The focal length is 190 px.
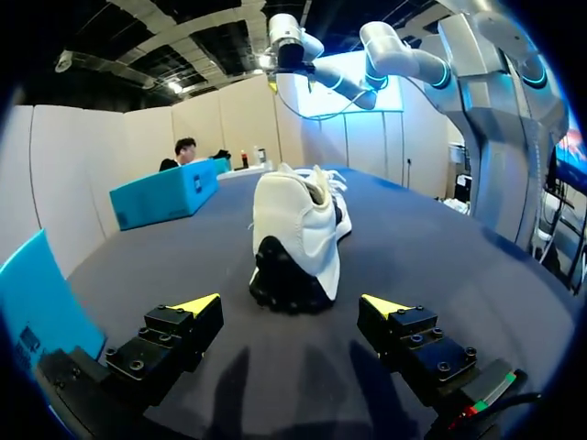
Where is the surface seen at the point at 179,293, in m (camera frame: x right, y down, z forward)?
(-0.140, 0.086, 0.202)

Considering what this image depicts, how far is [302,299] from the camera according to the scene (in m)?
0.164

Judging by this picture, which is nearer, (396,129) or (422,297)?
(422,297)

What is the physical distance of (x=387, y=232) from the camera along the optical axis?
0.291 m

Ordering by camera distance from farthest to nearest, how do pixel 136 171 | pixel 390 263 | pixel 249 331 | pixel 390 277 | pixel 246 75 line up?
pixel 246 75
pixel 136 171
pixel 390 263
pixel 390 277
pixel 249 331

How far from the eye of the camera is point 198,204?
547 mm

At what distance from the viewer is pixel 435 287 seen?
0.534 ft

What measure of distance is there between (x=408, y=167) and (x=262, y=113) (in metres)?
1.988

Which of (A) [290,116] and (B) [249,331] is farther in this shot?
(A) [290,116]

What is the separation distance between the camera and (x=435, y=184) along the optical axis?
2190 mm

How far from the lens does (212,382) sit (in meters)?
0.102

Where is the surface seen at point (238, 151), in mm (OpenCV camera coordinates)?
(-683, -944, 2326)

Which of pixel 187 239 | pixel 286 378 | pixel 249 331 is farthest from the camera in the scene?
pixel 187 239

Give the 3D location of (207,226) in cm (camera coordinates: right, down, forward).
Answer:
(-18.6, 0.5, 40.2)

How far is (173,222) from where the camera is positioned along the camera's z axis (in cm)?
46.4

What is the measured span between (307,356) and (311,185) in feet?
0.537

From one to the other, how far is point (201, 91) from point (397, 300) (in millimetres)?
6117

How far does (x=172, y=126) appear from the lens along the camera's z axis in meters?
2.236

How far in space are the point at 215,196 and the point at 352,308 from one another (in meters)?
0.639

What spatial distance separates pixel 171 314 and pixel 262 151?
215.9 centimetres

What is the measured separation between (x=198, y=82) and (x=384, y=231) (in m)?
5.984

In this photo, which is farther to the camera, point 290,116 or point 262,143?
point 262,143

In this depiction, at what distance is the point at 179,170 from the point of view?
435mm
